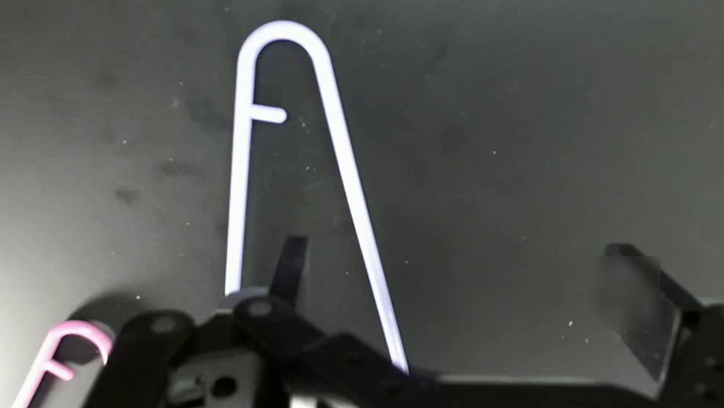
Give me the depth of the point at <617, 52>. 22.0 cm.
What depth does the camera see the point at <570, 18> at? 21.7 cm.
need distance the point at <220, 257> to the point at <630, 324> 18.6 cm.
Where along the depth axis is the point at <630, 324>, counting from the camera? 14.4 cm.
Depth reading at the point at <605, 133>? 23.3 cm.
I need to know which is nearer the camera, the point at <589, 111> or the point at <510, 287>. The point at <589, 111>.
